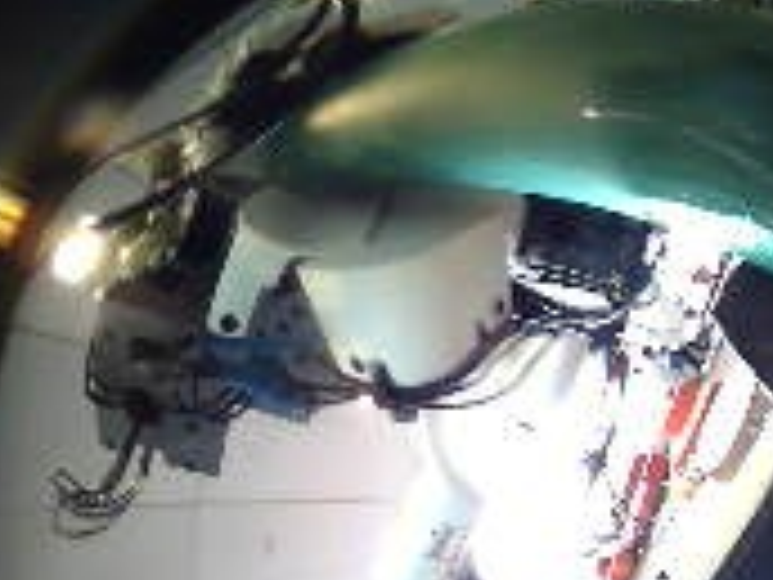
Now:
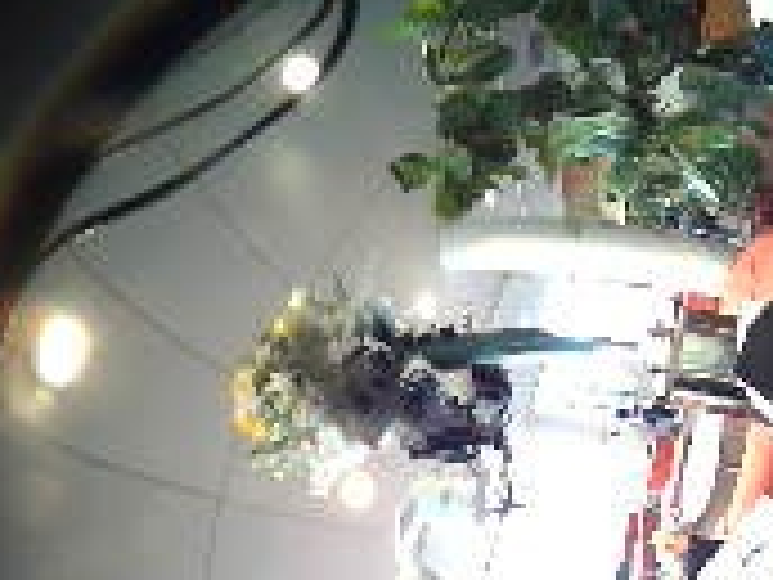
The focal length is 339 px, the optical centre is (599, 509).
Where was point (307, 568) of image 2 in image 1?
[308, 468]
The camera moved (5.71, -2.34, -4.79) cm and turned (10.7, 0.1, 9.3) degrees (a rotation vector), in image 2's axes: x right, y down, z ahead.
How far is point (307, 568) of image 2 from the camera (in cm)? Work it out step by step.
Same point in image 1: (308, 468)
Lens distortion: too large to triangulate
Depth ~ 172.5 cm
